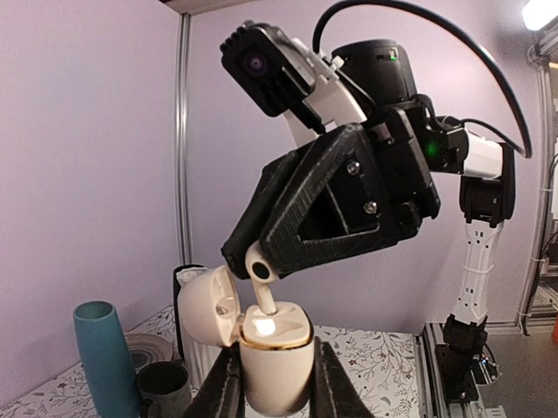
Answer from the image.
From the lens, pixel 301,201 is about 11 centimetres away.
Along the camera's viewing axis, pixel 381,152 is 15 centimetres out.
The actual distance between pixel 323,248 and pixel 78,398 is close to 61 centimetres.
